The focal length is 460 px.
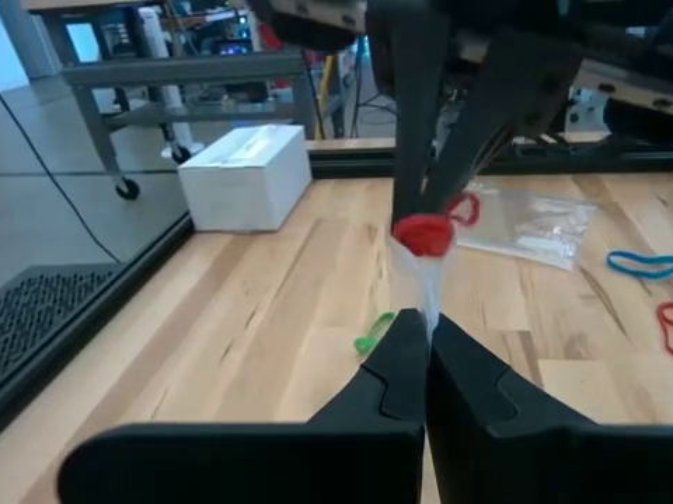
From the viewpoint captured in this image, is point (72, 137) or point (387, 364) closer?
point (387, 364)

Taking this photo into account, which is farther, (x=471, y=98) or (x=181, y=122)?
(x=181, y=122)

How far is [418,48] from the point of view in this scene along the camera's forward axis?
149 millimetres

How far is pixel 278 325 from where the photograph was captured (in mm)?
386

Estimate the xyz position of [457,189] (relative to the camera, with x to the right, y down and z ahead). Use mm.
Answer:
(42, -21, 153)

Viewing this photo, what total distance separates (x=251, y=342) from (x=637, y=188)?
1.590 ft

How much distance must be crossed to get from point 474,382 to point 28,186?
3.698 meters

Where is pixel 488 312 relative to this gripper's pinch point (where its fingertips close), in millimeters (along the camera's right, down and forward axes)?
(104, 30, 255)

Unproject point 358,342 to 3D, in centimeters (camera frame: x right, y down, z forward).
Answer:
(1.8, 7.0, 35.2)

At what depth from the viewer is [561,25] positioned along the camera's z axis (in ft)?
0.480

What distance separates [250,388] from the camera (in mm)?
328

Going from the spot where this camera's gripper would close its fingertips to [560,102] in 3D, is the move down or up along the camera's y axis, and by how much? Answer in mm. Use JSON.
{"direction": "up", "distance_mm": 73}

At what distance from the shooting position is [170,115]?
2978mm

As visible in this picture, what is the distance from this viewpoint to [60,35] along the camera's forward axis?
92.13 inches

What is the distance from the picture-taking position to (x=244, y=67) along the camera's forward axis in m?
2.190

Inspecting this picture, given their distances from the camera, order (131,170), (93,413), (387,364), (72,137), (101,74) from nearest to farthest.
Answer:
(387,364), (93,413), (101,74), (131,170), (72,137)

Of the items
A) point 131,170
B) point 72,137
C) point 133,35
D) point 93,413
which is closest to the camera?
point 93,413

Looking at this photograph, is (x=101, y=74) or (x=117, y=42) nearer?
(x=101, y=74)

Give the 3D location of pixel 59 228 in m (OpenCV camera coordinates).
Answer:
(-1.426, -0.119, 2.495)

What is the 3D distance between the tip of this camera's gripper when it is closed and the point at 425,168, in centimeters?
7.0

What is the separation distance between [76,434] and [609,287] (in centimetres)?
41.9

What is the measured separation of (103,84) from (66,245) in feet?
2.809

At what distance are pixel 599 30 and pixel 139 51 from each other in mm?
3249

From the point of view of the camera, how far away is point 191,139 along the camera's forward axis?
10.891 ft

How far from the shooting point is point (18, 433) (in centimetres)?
32.3

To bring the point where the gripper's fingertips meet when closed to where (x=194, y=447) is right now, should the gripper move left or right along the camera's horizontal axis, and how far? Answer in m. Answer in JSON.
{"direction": "left", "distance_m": 0.032}

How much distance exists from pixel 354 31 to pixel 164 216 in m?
2.419
